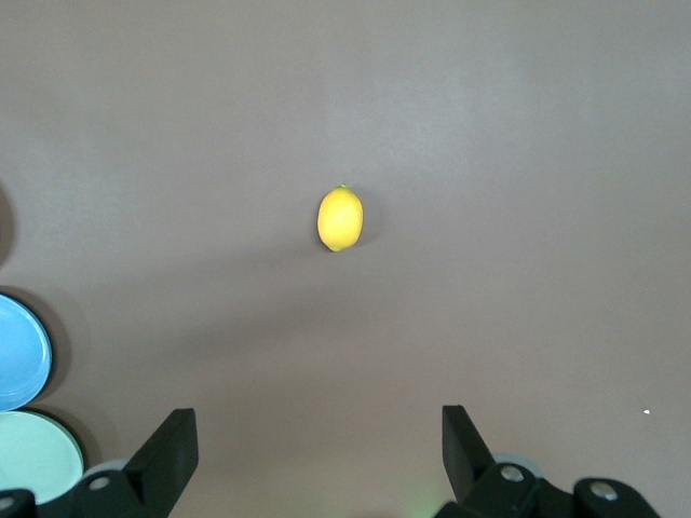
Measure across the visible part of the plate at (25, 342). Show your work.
Physical span ≈ 15.5 cm
Edges: (25, 307), (25, 404)
Span in pixels = 404 − 307 = 97 px
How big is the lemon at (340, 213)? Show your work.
Physical span ≈ 8.8 cm
Edges: (340, 186), (340, 250)
Span in pixels = 250 − 186 = 64 px
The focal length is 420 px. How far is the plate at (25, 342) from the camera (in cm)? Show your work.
Distance from the camera = focal length × physical span / span in pixels = 420 × 15.5 / 97 = 67.1 cm
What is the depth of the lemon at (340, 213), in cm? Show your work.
Distance from the camera = focal length × physical span / span in pixels = 420 × 8.8 / 64 = 57.8 cm
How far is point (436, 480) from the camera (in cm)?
69.1
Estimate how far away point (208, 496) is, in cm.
70.3
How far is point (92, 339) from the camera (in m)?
0.654
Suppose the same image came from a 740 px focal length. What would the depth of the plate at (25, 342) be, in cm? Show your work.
Distance from the camera = focal length × physical span / span in pixels = 740 × 15.5 / 97 = 118.2 cm
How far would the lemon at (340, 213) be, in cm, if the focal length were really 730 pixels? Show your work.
Distance from the camera = focal length × physical span / span in pixels = 730 × 8.8 / 64 = 100.4 cm
